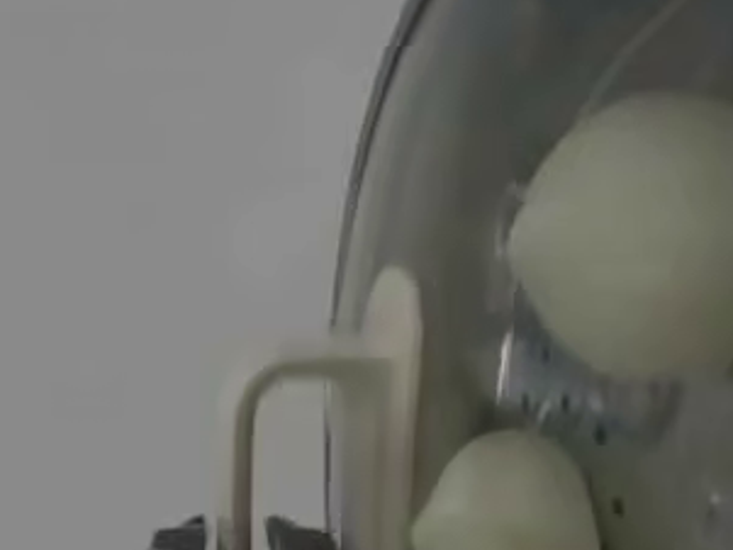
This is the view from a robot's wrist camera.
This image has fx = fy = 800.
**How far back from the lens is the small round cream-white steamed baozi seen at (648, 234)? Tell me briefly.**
Roughly 198 millimetres from the viewpoint.

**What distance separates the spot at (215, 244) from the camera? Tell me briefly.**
Estimated at 485 millimetres.

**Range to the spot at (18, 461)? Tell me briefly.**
About 446 millimetres from the camera.

